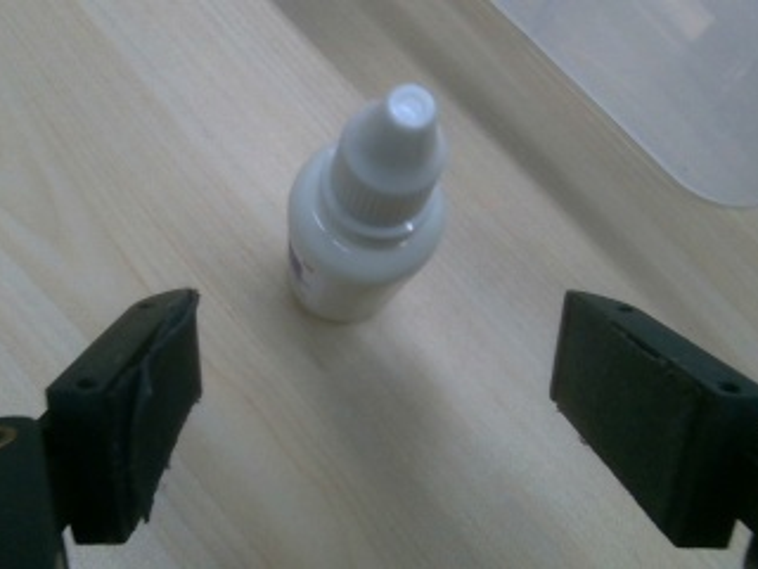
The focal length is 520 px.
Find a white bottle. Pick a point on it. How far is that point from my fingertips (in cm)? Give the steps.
Where the fingertips would meet: pixel (369, 314), depth ≈ 11.2 cm
White bottle: pixel (365, 207), depth ≈ 8.1 cm
Forward = object depth - fingertip depth = 8.1 - 11.2 = -3.1 cm
Right of the fingertips ≈ -0.3 cm
Down from the fingertips ≈ -1.9 cm
Distance = sqrt(forward^2 + right^2 + down^2) = sqrt((-3.1)^2 + (-0.3)^2 + (-1.9)^2) = 3.6 cm
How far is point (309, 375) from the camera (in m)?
0.139
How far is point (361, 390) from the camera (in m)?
0.140
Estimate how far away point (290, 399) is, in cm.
13.8
